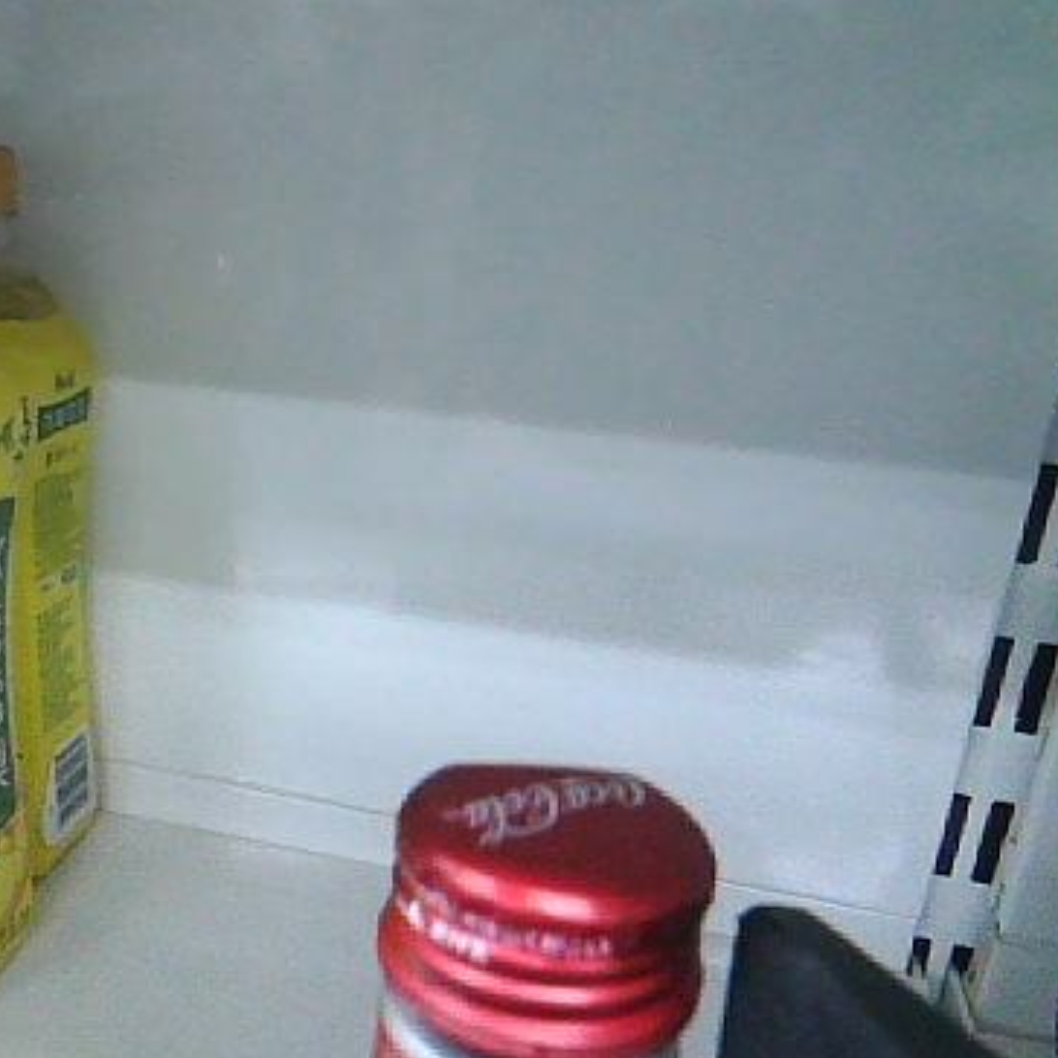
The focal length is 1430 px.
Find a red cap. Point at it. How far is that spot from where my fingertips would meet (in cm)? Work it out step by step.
Where the fingertips would meet: pixel (351, 1003), depth ≈ 12.0 cm
Red cap: pixel (550, 887), depth ≈ 11.4 cm
Forward = object depth - fingertip depth = 11.4 - 12.0 = -0.6 cm
Right of the fingertips ≈ 1.6 cm
Down from the fingertips ≈ -1.1 cm
Distance = sqrt(forward^2 + right^2 + down^2) = sqrt((-0.6)^2 + 1.6^2 + (-1.1)^2) = 2.0 cm
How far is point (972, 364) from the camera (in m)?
0.371
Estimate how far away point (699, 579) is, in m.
0.410
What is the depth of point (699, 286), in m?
0.381
